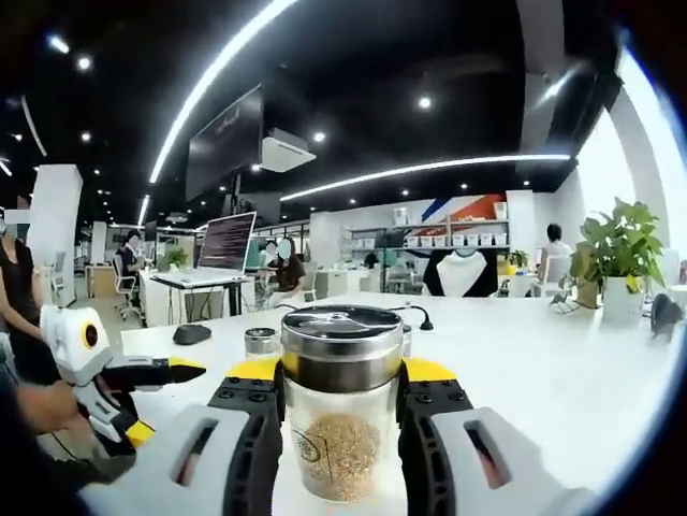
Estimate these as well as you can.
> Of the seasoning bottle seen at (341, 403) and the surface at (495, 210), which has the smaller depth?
seasoning bottle seen at (341, 403)
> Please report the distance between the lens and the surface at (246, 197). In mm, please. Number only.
1975
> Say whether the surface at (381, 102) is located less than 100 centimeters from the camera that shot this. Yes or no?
No.
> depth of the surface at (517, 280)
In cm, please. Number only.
204.1
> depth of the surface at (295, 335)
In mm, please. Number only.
81
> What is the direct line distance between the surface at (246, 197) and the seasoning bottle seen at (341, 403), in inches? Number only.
86.4
